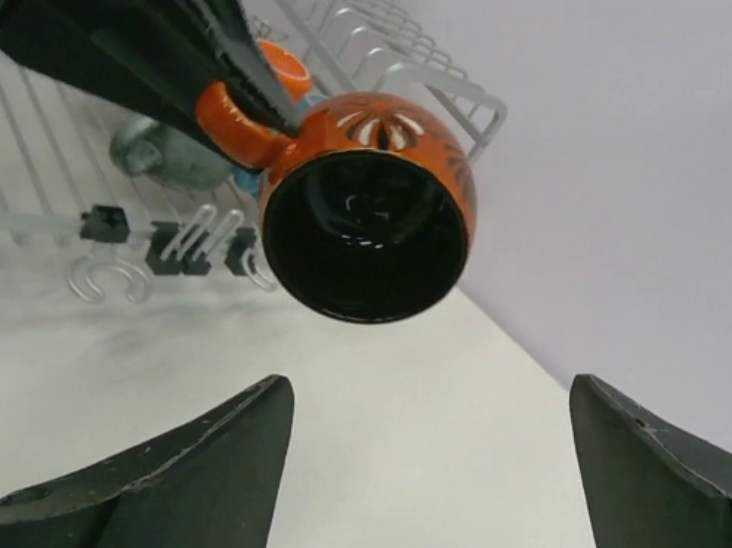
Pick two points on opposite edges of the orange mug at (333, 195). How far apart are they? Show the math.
Real span ≈ 7.8 cm
Edges: (326, 313), (340, 96)
Apparent span = √((340 − 326)² + (313 − 96)²) = 217 px
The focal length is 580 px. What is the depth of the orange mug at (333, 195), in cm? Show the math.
Distance = focal length × real span ÷ apparent span = 580 × 7.8 ÷ 217 = 20.8 cm
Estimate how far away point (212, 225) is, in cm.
43.5
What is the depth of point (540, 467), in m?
0.588
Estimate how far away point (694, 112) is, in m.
0.592
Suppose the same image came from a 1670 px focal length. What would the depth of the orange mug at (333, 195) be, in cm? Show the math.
Distance = focal length × real span ÷ apparent span = 1670 × 7.8 ÷ 217 = 60.0 cm
